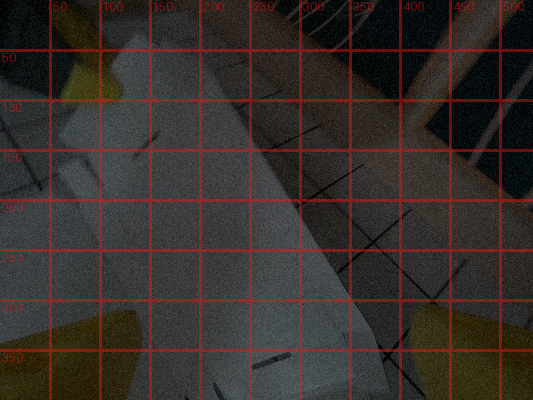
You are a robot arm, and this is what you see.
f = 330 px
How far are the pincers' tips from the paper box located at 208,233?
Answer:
~16.5 cm
